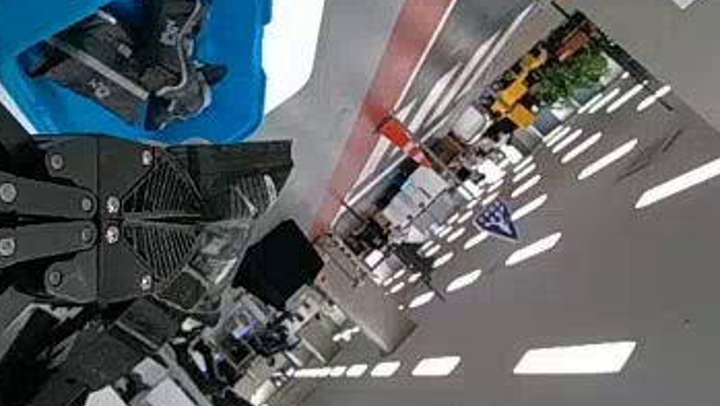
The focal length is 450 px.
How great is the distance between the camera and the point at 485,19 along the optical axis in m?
4.78

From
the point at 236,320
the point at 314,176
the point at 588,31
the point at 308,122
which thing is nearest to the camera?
the point at 308,122

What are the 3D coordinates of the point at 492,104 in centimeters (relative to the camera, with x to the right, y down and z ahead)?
(265.4, -199.5, 920.8)

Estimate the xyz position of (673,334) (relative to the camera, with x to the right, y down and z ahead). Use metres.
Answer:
(1.928, 0.817, 2.782)

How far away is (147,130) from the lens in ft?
1.80

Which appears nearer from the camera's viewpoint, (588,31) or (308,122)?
(308,122)

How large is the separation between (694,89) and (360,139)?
129.63 inches

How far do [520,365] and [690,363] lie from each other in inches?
57.57

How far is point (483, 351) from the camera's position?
452.6 centimetres

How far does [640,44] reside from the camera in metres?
2.15

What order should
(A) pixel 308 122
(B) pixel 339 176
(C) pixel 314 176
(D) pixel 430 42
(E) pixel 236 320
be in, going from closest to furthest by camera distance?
(A) pixel 308 122
(D) pixel 430 42
(C) pixel 314 176
(B) pixel 339 176
(E) pixel 236 320

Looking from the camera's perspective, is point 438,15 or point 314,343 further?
point 314,343

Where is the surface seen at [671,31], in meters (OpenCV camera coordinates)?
(1.366, -0.752, 2.034)

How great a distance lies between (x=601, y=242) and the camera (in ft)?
15.01

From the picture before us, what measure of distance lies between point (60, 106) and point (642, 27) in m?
2.41

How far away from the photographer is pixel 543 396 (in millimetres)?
3245

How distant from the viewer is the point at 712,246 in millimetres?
3232

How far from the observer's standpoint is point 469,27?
4529mm

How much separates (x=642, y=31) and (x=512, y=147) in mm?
7491

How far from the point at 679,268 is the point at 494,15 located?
120.71 inches

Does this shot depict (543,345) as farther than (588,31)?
No

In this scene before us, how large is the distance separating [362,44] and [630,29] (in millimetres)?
1592

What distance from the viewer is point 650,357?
276.5 centimetres
